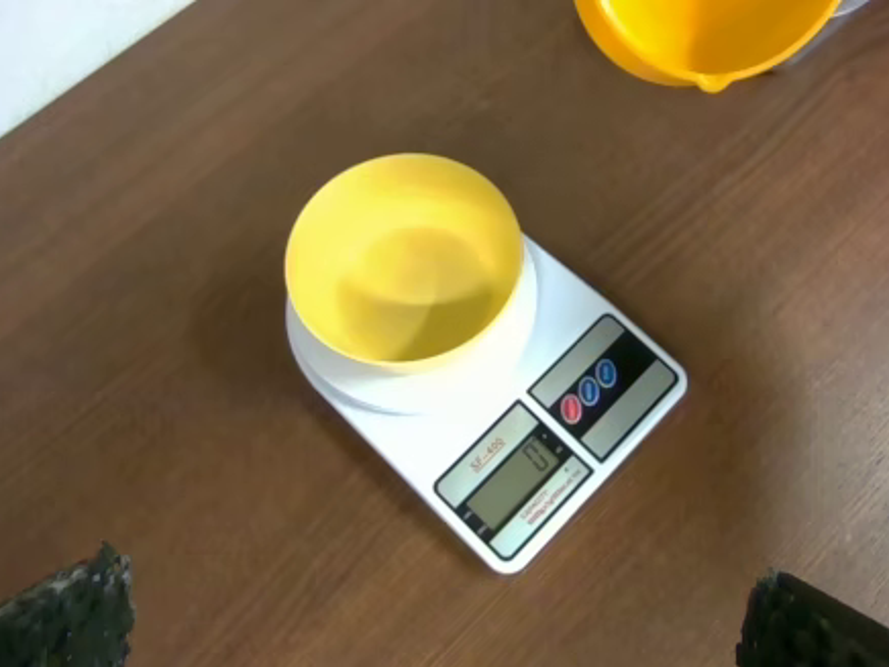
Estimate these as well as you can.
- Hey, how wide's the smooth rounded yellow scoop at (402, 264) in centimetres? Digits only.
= 11.8
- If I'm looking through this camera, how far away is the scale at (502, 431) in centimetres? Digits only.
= 35.6
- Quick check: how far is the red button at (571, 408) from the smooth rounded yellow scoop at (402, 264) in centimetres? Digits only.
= 12.4
